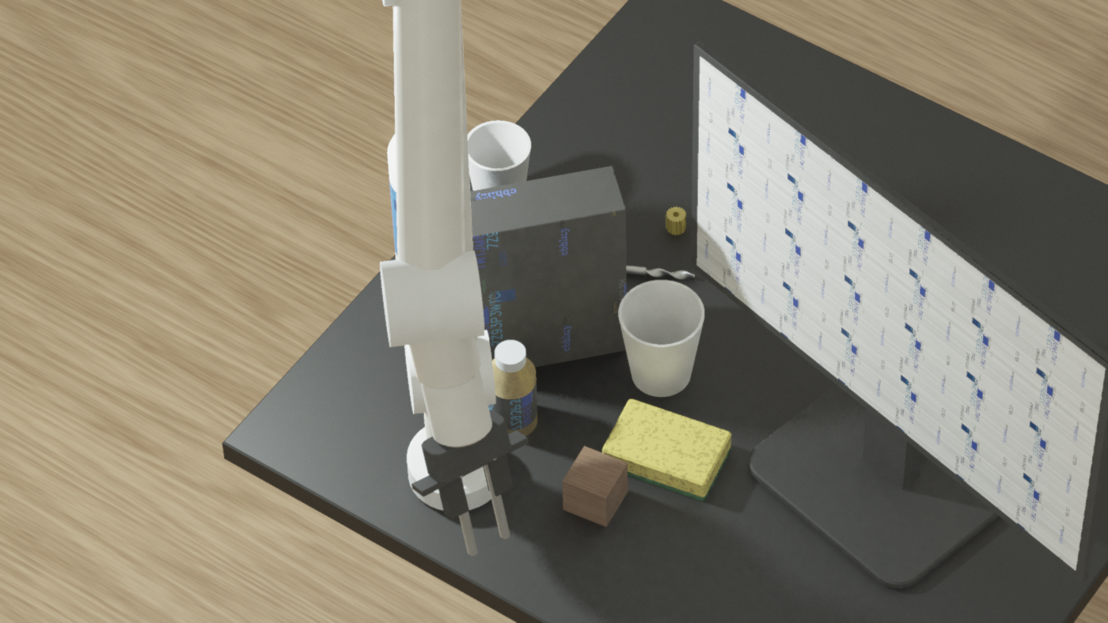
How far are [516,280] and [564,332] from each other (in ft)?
0.348

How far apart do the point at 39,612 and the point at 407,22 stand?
4.836 ft

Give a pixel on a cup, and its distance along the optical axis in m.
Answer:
(661,334), 3.944 m

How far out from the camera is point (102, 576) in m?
4.539

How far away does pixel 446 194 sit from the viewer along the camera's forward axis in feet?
10.611

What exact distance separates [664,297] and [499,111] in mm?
1113

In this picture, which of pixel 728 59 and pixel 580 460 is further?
pixel 728 59

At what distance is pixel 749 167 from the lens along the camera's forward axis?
12.106ft

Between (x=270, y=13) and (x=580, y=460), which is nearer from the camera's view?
(x=580, y=460)

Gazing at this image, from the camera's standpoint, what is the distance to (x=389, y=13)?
509.0 centimetres

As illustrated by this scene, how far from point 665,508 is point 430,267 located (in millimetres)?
687

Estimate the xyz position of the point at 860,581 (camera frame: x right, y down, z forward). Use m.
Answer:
(0.295, 0.260, 3.781)

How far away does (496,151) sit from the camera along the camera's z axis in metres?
4.060

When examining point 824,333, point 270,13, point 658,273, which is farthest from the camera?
point 270,13

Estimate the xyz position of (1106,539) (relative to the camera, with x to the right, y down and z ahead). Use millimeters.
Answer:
(535, 221, 3807)

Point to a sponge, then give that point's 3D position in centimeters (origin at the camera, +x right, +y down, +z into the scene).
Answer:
(669, 449), at (11.3, 13.5, 384.9)

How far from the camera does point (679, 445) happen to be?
385.2cm

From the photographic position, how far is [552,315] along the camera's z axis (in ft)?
12.774

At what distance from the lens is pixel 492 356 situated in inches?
154.46
